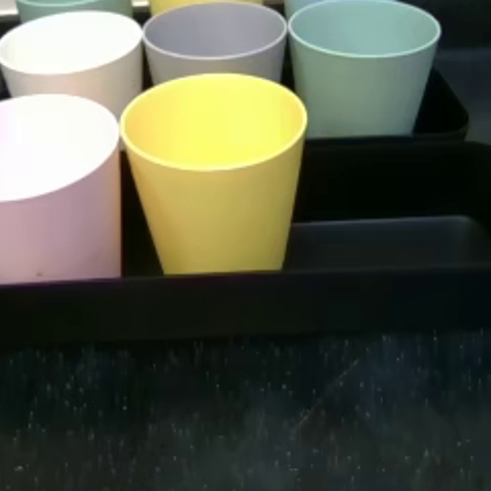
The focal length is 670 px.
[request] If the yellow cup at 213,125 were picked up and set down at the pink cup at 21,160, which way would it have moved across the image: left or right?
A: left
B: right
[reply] A
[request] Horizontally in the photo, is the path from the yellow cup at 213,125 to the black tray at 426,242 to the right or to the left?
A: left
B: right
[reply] B
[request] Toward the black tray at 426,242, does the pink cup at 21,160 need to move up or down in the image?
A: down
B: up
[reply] A
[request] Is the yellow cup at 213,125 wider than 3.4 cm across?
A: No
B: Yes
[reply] B
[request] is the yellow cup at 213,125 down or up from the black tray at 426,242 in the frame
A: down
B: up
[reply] B
